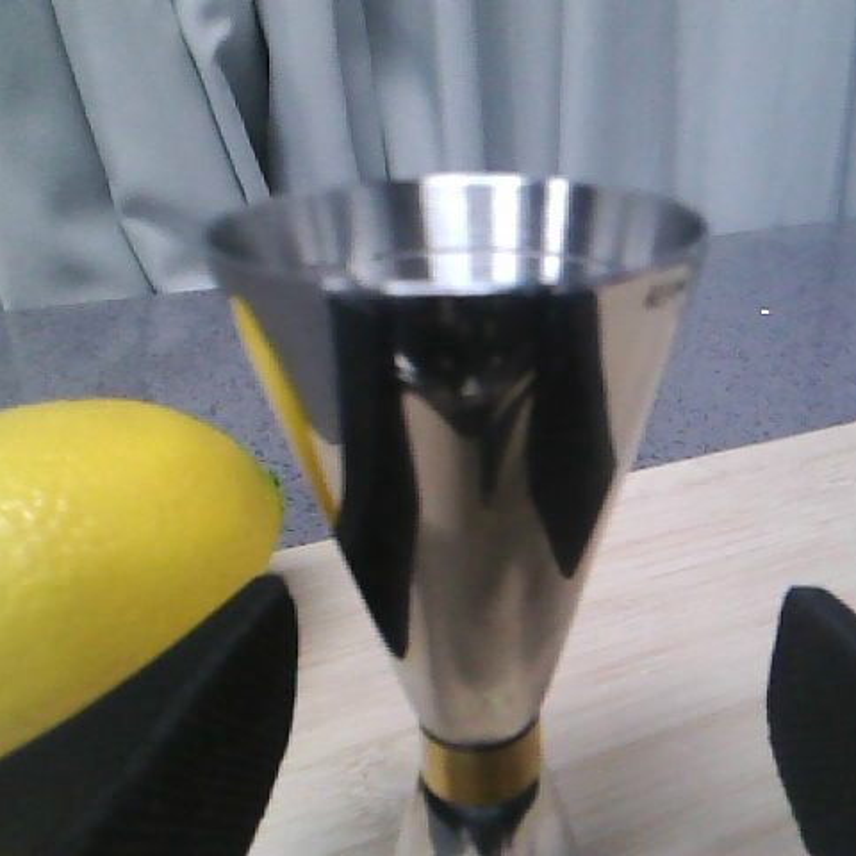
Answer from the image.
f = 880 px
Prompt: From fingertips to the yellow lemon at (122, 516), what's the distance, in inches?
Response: 3.3 inches.

